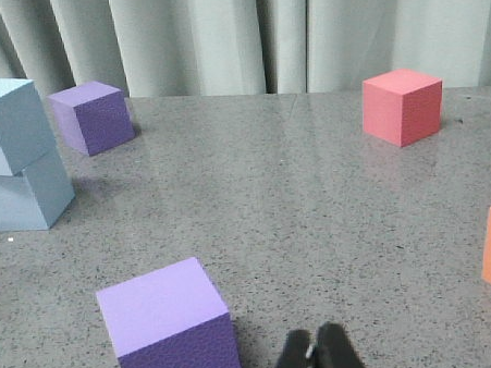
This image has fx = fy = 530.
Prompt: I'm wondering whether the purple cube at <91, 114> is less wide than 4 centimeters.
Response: no

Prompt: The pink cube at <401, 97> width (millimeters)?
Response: ~83 millimeters

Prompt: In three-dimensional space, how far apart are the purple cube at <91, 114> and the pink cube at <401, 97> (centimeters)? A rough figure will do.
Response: ~33 centimeters

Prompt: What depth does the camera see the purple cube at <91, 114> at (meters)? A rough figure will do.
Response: ~0.59 meters

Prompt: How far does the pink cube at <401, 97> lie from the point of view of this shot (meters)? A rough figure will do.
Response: ~0.55 meters

